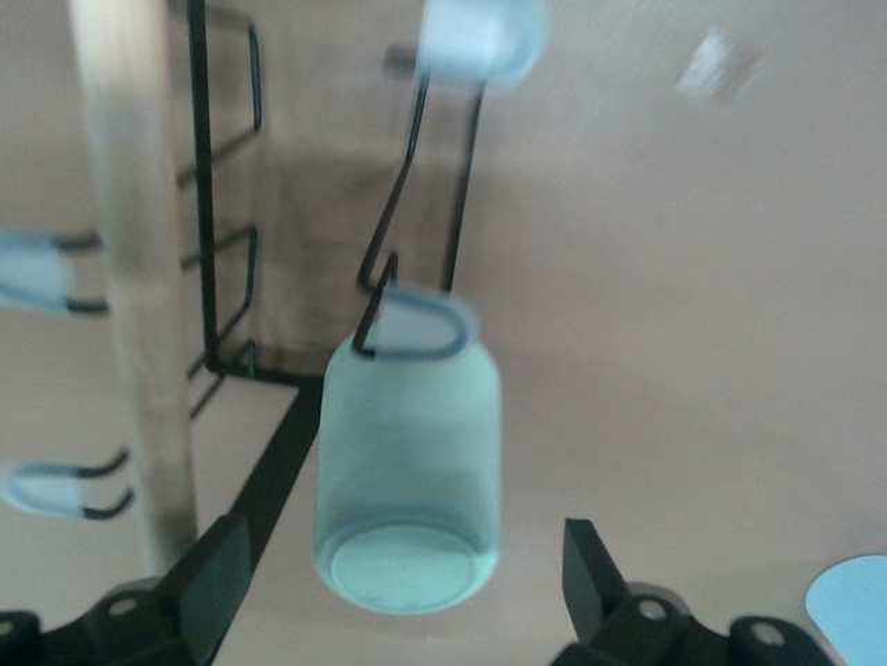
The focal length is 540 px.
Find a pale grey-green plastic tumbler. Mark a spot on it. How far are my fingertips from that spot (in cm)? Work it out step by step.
Where the fingertips would meet: pixel (411, 530), depth: about 16.4 cm
Pale grey-green plastic tumbler: pixel (410, 415), depth: about 18.6 cm
Forward = object depth - fingertip depth = 18.6 - 16.4 = 2.2 cm
Right of the fingertips: about -0.2 cm
Down from the fingertips: about -3.2 cm
Distance = sqrt(forward^2 + right^2 + down^2) = sqrt(2.2^2 + (-0.2)^2 + (-3.2)^2) = 3.9 cm
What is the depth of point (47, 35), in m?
0.242
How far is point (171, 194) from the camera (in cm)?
10.8
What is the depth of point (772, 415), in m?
0.308
